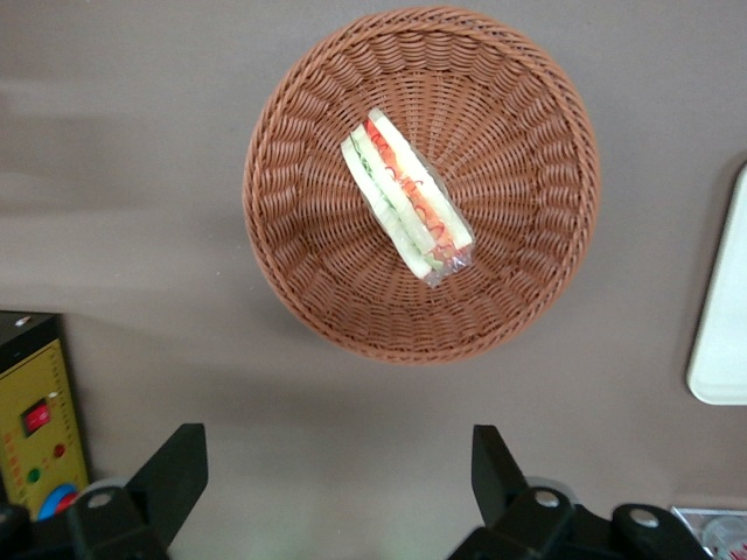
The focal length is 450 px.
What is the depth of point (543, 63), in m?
0.334
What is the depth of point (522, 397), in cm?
49.5
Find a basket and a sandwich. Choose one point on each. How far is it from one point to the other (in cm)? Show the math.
Basket: pixel (514, 280), depth ≈ 42.3 cm
Sandwich: pixel (406, 196), depth ≈ 32.9 cm
Offset in the image plane ≈ 12.2 cm
Depth offset = 42.3 − 32.9 = 9.4 cm
Distance = √(offset in the image plane² + depth offset²) = √(12.2² + 9.4²) = 15.4 cm
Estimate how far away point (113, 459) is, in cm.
53.4
